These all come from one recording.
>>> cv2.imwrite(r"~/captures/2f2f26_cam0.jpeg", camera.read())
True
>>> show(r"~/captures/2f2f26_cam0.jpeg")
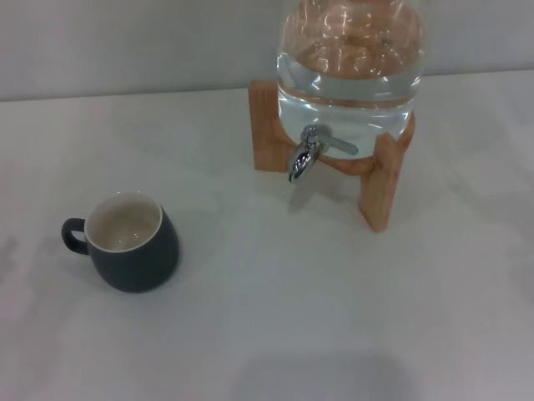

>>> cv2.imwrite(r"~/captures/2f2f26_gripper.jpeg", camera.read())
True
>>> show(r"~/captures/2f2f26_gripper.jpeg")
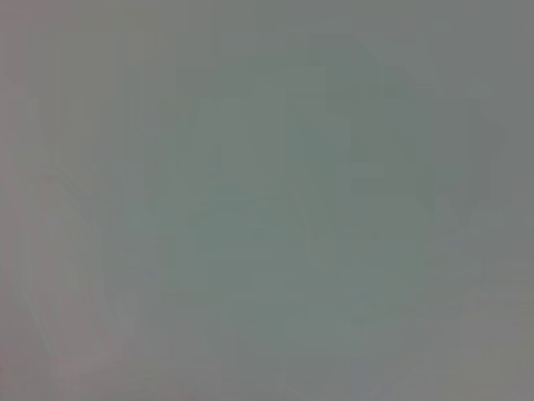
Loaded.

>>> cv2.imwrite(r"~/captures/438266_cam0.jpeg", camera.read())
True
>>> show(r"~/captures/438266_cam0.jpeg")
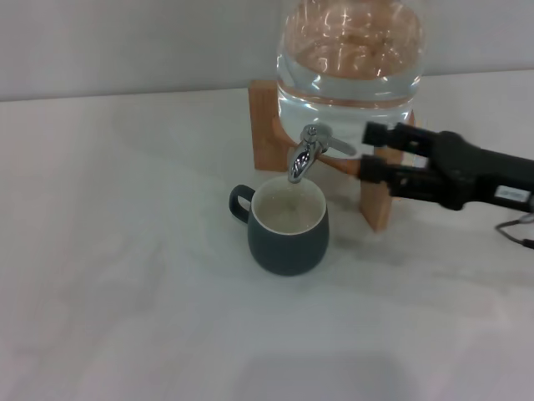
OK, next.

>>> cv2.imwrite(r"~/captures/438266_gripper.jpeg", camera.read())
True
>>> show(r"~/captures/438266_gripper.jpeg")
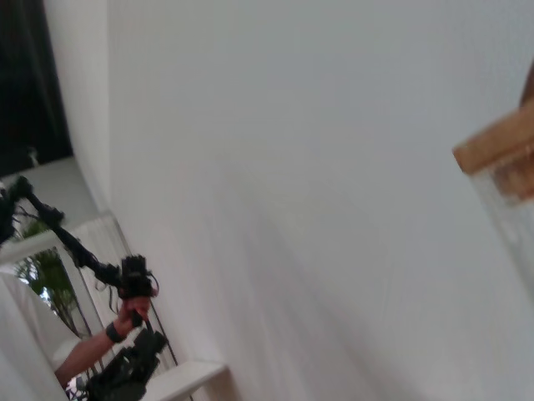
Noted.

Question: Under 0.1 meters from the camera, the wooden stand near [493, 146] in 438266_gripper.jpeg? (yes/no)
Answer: no

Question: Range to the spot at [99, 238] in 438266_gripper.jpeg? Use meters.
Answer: 3.58

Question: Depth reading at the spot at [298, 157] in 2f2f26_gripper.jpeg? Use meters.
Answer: 0.35

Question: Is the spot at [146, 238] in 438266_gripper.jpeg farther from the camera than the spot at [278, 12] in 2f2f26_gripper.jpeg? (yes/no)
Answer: yes

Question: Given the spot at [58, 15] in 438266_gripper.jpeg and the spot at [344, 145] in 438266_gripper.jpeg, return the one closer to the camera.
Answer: spot at [344, 145] in 438266_gripper.jpeg

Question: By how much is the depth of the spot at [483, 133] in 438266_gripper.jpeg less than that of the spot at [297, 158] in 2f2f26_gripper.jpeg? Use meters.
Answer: 0.15

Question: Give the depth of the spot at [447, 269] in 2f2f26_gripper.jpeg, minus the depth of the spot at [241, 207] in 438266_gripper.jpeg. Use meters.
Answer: -0.84

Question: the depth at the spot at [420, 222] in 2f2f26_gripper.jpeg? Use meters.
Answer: 0.34

